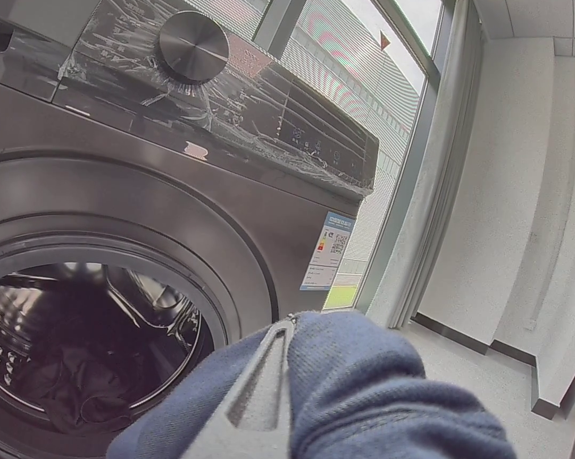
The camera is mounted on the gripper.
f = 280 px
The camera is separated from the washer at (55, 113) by 14.6cm.
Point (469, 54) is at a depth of 173.3cm.
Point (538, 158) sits 171.8cm from the camera.
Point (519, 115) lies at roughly 180.7cm from the camera.
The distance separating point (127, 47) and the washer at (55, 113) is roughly 7.0cm.
